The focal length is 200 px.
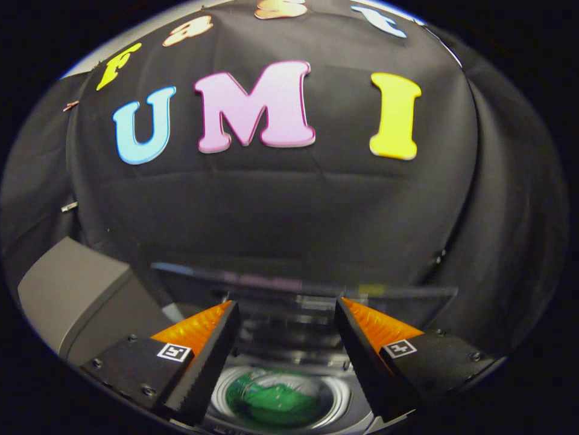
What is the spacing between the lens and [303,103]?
1.588 feet

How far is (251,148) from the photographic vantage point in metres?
0.567

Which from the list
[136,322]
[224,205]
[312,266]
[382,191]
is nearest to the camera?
[136,322]

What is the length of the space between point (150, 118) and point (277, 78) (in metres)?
0.502

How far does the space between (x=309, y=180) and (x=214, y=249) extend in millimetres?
500

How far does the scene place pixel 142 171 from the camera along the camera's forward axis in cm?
63.0

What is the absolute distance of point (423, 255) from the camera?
687 millimetres

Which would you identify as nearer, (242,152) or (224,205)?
(242,152)

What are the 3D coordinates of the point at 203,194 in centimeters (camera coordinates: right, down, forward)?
(-30.6, -9.5, 65.7)

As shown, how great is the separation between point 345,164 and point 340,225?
0.784 feet

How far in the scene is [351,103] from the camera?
46.8 cm

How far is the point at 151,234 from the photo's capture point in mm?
781

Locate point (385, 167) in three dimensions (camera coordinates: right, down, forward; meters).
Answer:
(0.300, -0.183, 0.549)

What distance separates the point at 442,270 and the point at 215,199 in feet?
3.175

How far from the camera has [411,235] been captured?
2.133 ft

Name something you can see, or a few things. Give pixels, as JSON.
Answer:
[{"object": "washing machine", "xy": [95, 296]}]

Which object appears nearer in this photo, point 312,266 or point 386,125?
point 386,125

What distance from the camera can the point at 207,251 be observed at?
2.563ft
